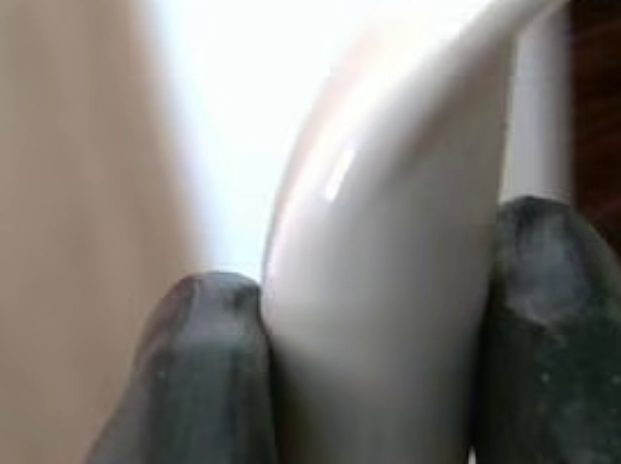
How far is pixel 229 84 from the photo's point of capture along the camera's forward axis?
0.877 metres

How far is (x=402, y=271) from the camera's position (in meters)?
0.075

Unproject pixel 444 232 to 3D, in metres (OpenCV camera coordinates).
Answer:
(0.011, 0.000, 0.075)

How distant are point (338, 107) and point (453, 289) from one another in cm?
1.8

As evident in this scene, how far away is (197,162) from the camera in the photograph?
992 mm

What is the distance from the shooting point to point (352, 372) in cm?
8.0

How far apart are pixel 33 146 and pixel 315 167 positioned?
97.7 cm

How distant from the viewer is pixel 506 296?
77 millimetres

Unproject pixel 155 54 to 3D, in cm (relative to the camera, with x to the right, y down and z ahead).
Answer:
(-16.2, -18.5, 98.9)

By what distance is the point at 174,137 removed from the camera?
1028mm

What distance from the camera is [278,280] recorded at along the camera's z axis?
8.0 cm

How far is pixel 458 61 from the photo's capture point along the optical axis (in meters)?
0.068

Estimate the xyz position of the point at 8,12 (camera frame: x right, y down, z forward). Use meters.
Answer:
(-0.308, -0.222, 0.960)

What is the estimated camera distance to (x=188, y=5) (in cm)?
89.2

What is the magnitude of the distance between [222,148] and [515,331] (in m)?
0.867
